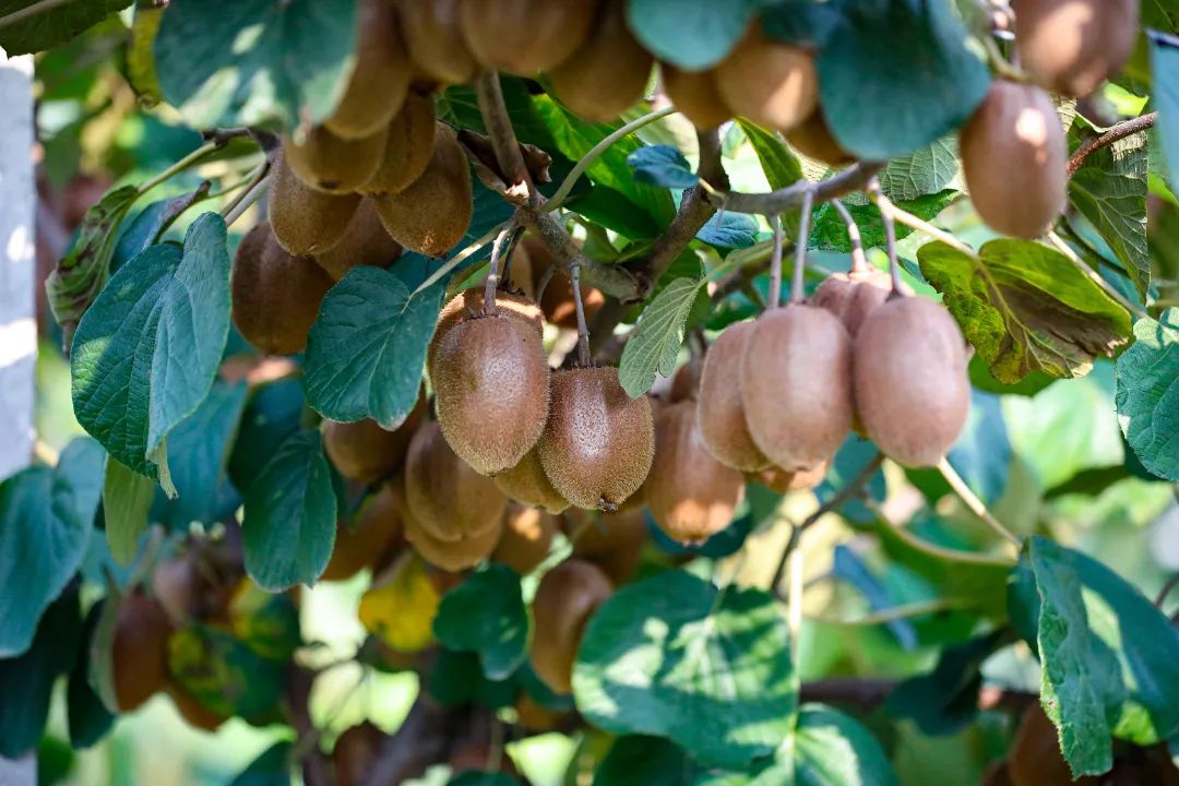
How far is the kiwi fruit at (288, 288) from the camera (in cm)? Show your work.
Edge pixels: (235, 254), (316, 319)
Real size: about 6.6 cm
Size in pixels = sqrt((316 - 235)^2 + (319 - 254)^2) = 104 px
Focal length: about 1230 px
Depth = focal length * real size / size in pixels = 1230 * 6.6 / 104 = 78.1 cm
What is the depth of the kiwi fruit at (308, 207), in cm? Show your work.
Edge pixels: (272, 172), (352, 218)
Real size: about 5.0 cm
Size in pixels = sqrt((352 - 272)^2 + (218 - 172)^2) = 92 px
Depth = focal length * real size / size in pixels = 1230 * 5.0 / 92 = 66.8 cm
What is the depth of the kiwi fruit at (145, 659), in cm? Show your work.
Edge pixels: (140, 591), (127, 711)
Real size: about 11.3 cm
Size in pixels = sqrt((140 - 127)^2 + (711 - 591)^2) = 121 px
Depth = focal length * real size / size in pixels = 1230 * 11.3 / 121 = 114.9 cm
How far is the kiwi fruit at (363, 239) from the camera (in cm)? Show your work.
Edge pixels: (372, 202), (320, 267)
Real size: about 5.2 cm
Size in pixels = sqrt((372 - 320)^2 + (267 - 202)^2) = 83 px
Depth = focal length * real size / size in pixels = 1230 * 5.2 / 83 = 77.1 cm
